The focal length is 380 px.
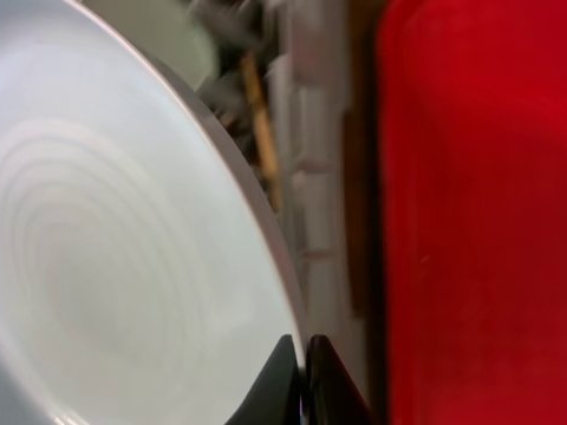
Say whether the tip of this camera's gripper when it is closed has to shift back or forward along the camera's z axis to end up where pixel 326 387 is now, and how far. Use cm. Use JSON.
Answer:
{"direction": "back", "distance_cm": 3.0}

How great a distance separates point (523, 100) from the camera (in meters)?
0.237

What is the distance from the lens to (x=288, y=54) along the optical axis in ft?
0.695

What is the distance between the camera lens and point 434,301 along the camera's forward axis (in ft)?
0.844

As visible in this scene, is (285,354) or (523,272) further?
(523,272)

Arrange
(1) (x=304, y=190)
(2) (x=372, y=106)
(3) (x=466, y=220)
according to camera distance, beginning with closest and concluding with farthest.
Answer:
(1) (x=304, y=190)
(3) (x=466, y=220)
(2) (x=372, y=106)

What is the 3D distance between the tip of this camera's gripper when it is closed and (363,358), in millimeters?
200

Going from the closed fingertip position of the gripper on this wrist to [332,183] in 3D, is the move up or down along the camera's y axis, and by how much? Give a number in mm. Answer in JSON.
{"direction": "up", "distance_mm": 54}

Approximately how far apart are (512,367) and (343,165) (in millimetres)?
174

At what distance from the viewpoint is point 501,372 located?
9.41 inches

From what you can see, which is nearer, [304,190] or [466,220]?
[304,190]

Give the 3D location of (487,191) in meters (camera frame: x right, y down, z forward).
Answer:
(0.135, -0.014, 0.245)

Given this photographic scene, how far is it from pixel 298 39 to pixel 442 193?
0.452 ft

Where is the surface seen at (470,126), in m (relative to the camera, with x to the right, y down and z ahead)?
(0.126, -0.058, 0.250)

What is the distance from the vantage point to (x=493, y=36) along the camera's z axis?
0.246 m

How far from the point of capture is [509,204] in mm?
239

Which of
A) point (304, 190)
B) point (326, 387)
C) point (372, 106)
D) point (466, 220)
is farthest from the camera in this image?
point (372, 106)

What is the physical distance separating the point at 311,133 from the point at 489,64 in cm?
13.0

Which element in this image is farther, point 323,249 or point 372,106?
point 372,106

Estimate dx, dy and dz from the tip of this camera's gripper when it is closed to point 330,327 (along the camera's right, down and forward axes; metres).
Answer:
(0.025, 0.038, 0.146)

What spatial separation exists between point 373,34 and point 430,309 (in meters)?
0.203

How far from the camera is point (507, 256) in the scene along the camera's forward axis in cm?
23.9

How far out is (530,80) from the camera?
236 millimetres

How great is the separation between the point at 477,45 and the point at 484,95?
0.113 ft

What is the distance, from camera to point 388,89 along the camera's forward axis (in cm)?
27.2

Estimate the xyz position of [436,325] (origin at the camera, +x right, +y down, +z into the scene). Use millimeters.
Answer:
(105, 77, 256)

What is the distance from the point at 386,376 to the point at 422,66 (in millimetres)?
221
